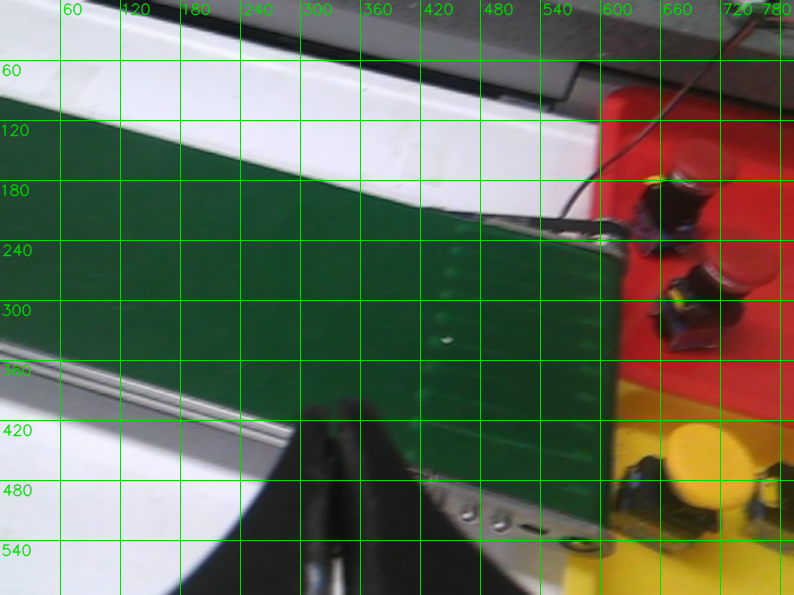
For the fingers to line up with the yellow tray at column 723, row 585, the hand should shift nineteen centimetres right.
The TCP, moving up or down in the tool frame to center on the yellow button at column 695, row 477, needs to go twelve centimetres down.
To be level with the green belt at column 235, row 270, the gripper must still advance twenty-four centimetres.
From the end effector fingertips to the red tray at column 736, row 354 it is thirty-nine centimetres.
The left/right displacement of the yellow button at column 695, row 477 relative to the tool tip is fifteen centimetres right.
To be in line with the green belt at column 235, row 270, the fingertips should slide five centimetres left.
